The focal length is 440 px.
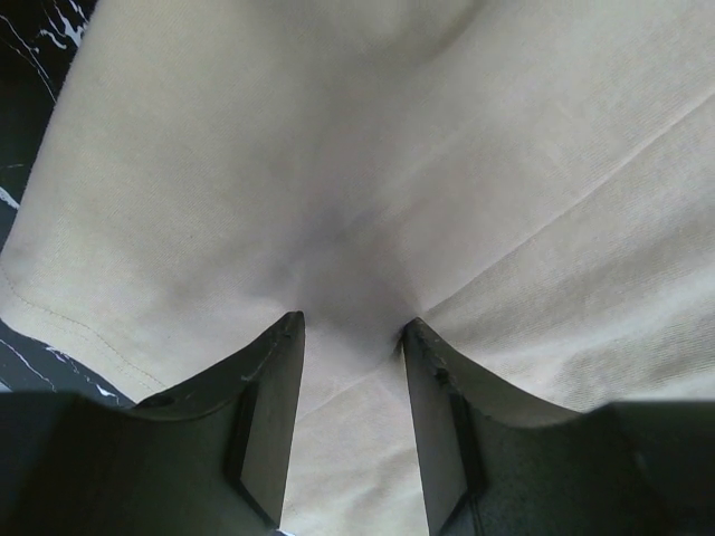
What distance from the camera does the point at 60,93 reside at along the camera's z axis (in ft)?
0.485

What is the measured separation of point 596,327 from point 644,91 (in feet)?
0.221

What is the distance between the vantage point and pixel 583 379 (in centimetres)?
14.2

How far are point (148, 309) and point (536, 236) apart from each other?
0.513 feet

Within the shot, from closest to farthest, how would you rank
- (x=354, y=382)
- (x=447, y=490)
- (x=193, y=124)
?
(x=447, y=490), (x=193, y=124), (x=354, y=382)

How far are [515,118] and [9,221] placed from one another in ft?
0.696

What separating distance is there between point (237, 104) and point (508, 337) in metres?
0.112

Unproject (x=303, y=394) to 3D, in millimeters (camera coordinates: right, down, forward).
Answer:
(-24, 52, 185)

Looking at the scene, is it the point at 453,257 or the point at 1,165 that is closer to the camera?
the point at 453,257

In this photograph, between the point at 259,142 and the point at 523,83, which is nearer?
the point at 523,83

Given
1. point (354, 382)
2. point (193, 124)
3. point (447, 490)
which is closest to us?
point (447, 490)

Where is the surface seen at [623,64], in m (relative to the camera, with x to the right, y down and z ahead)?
(0.060, -0.047, 0.098)

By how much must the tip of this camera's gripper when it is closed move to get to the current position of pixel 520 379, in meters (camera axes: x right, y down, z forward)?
(0.057, 0.018, 0.000)

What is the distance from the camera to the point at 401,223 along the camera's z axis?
0.432 feet

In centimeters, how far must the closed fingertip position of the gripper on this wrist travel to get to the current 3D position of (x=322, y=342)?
2.2

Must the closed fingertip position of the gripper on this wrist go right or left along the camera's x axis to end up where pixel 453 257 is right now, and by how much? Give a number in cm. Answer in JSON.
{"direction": "right", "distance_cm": 3.1}

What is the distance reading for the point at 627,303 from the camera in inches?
4.91

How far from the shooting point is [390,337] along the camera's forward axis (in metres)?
0.157

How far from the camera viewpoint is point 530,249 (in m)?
0.126

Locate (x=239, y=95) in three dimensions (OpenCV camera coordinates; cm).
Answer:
(-3.5, -5.2, 12.8)

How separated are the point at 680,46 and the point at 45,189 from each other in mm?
206

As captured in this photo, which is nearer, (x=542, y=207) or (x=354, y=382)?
(x=542, y=207)

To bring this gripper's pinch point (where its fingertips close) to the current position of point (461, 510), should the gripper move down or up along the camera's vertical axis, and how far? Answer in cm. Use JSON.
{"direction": "down", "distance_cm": 2.2}

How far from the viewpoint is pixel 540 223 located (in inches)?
4.77

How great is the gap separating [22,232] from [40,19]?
86mm

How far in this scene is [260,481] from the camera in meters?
0.090

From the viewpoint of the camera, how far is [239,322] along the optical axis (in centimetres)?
17.5
